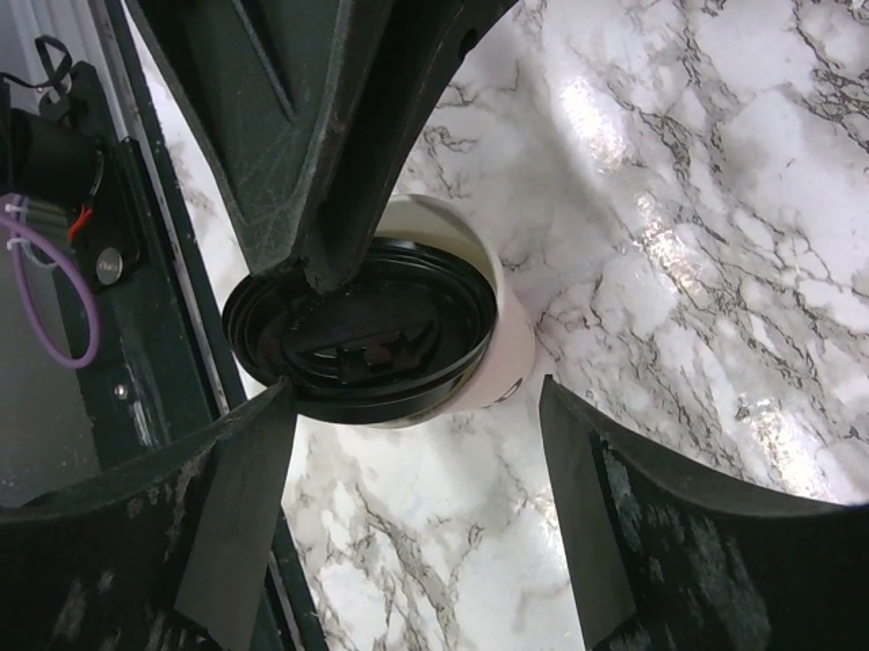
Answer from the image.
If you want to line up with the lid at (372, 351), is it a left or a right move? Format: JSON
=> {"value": "left"}
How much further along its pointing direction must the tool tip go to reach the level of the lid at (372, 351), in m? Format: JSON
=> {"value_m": 0.029}
